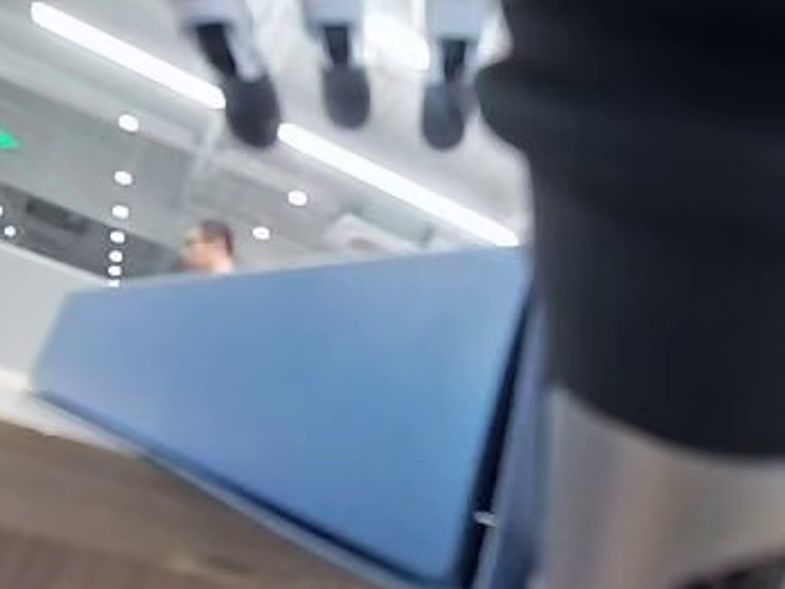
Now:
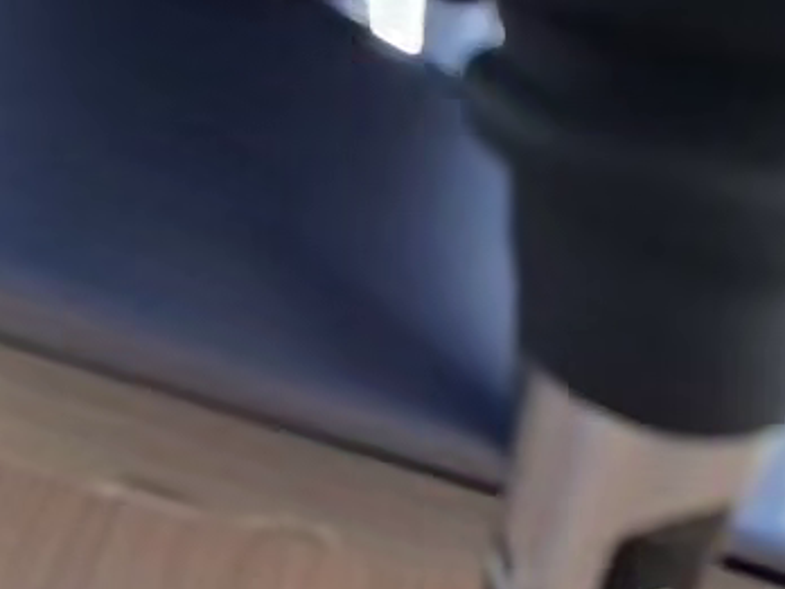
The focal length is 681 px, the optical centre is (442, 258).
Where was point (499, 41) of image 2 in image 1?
on the gripper
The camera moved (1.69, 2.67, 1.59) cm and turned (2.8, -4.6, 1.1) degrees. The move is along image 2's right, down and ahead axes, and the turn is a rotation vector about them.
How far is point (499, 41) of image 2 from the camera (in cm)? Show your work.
Match in image 1: it moves with the camera, so can't triangulate
Depth ≈ 6.2 cm
